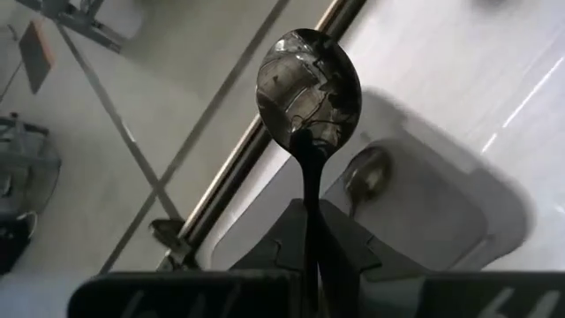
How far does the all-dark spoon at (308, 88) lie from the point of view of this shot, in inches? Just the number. 3.7
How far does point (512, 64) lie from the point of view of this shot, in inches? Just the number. 9.1
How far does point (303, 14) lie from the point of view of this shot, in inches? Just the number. 58.0
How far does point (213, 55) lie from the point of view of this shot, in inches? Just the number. 69.7
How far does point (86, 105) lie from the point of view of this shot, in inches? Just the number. 99.2
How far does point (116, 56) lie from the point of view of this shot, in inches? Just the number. 95.7
